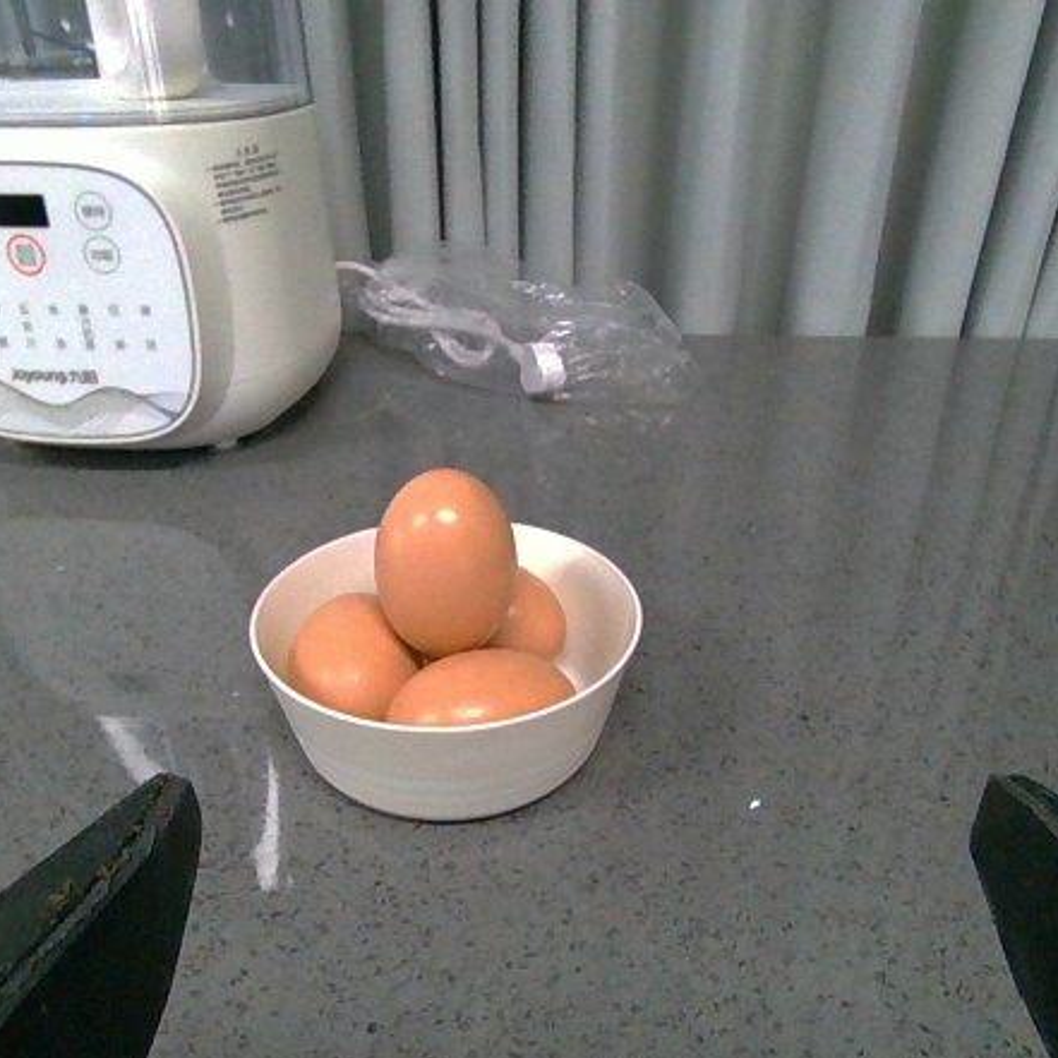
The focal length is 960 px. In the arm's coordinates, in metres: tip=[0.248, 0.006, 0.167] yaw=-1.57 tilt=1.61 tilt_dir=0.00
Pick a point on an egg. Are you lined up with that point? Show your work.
Egg: pixel (445, 560)
Spot straight below the gripper: below the image
Offset right in the image ~ -0.023 m
Offset up in the image ~ 0.167 m
Image right, in the arm's axes = (cos(yaw), sin(yaw)) = (cos(-1.57), sin(-1.57)) = (0.001, -1.000)
Image up, in the arm's axes = (-sin(yaw), cos(yaw)) = (1.000, 0.001)
Move = offset right * image right + offset up * image up = -0.023 * (0.001, -1.000) + 0.167 * (1.000, 0.001) = (0.167, 0.023) m
New position = tip + move = (0.248, 0.006) + (0.167, 0.023) = (0.415, 0.029) m
Length of the move = sqrt(0.167**2 + 0.023**2) = 0.169 m
Lined up (within 0.02 m)? 0.169 >= 0.02, so no
